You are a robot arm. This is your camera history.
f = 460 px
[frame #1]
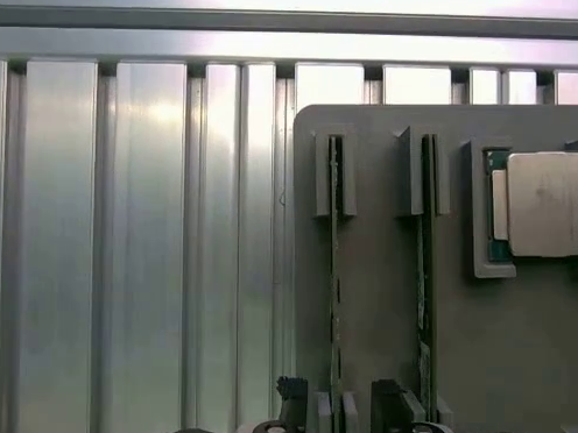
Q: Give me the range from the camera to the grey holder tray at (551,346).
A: 19.0 cm.
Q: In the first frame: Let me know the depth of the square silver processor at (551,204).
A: 18.0 cm.
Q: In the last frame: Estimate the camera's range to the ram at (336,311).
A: 18.1 cm.
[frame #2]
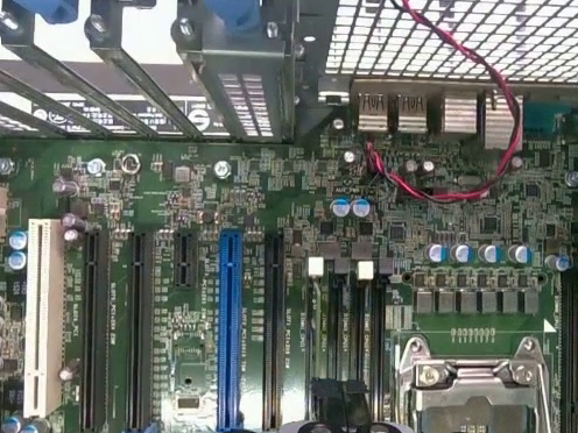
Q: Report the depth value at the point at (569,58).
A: 15.6 cm.
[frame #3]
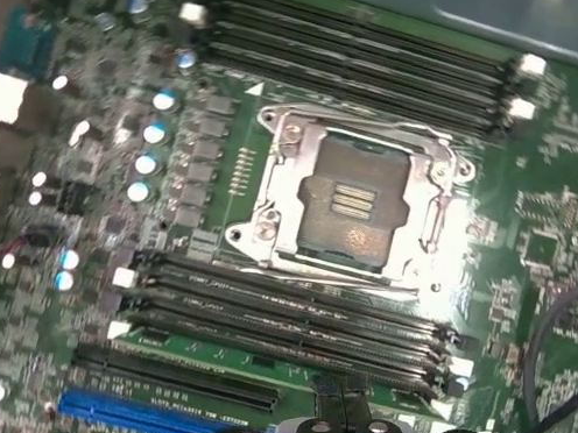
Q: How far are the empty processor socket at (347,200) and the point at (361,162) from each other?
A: 1.9 cm.
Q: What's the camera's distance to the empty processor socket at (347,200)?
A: 20.6 cm.
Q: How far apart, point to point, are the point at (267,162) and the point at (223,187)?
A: 2.3 cm.
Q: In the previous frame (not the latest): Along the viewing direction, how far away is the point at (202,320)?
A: 21.6 cm.
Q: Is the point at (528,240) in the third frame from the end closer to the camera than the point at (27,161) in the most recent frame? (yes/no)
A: Yes.
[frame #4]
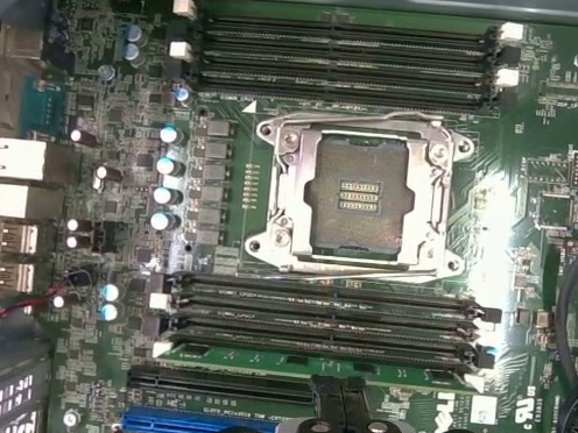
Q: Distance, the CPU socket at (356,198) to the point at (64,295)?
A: 14.6 cm.
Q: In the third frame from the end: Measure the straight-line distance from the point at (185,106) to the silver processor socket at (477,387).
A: 17.6 cm.
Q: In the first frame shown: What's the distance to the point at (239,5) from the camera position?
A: 21.0 cm.
